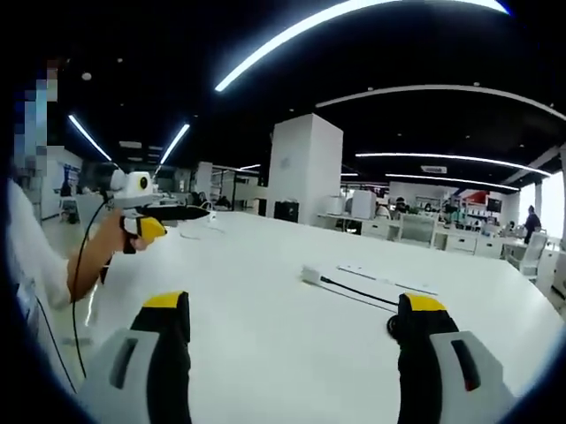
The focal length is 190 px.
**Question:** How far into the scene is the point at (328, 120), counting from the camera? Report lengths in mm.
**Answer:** ~3556 mm

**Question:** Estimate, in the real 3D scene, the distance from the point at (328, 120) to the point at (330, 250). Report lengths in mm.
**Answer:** ~3618 mm

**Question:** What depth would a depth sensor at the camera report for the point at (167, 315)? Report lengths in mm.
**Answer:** ~66 mm

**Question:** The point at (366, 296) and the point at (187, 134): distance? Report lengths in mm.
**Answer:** ~5386 mm

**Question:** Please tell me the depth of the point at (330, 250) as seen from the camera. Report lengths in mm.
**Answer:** ~708 mm

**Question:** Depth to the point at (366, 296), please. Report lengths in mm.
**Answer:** ~343 mm

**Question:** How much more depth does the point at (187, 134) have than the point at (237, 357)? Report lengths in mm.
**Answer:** ~3961 mm

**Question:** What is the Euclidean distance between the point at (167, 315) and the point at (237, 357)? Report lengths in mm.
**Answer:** ~153 mm

